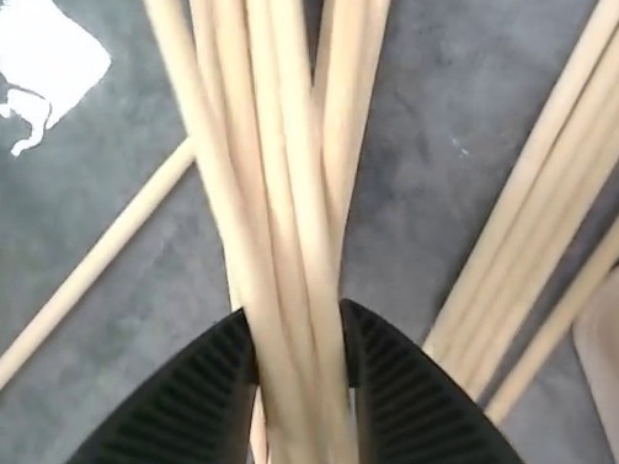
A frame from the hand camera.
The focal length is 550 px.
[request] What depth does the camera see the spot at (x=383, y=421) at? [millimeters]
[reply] 93 mm.
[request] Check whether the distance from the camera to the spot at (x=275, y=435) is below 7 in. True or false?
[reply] True.
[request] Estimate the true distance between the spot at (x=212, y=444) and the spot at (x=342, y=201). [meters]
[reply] 0.06 m.
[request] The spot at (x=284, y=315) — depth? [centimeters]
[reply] 12 cm.
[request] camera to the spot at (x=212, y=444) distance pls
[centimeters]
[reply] 9 cm.
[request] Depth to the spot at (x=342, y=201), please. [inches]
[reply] 5 in.
